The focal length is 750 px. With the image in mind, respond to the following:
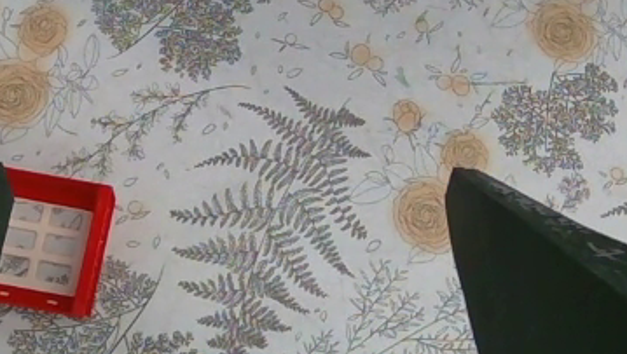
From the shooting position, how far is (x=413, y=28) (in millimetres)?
449

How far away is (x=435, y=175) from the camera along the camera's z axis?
432 mm

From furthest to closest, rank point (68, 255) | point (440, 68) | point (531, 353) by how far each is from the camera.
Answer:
point (440, 68) > point (68, 255) > point (531, 353)

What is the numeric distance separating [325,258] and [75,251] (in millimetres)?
131

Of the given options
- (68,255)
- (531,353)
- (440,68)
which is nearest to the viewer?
(531,353)

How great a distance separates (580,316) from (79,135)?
1.121 ft

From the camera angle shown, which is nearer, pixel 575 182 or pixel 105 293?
pixel 105 293

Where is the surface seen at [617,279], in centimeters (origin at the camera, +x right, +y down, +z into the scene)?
(3.6, 1.2, 9.6)

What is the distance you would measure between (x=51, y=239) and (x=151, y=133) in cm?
7.7

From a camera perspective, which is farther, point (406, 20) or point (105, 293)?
point (406, 20)

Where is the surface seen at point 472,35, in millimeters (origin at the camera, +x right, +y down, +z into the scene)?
(94, -85, 455)

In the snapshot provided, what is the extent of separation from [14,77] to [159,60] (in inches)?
3.18

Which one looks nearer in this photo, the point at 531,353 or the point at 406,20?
the point at 531,353

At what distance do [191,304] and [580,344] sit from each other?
312mm

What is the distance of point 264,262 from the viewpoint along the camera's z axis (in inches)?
15.89

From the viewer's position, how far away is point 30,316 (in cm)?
37.4

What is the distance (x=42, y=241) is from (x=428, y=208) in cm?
20.8

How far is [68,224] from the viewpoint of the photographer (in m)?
0.384

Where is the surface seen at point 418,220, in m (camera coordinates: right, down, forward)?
(0.056, 0.023, 0.424)

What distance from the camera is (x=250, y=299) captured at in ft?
1.307

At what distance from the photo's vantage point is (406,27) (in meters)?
0.449

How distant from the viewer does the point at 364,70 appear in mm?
437

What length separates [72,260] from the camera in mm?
381
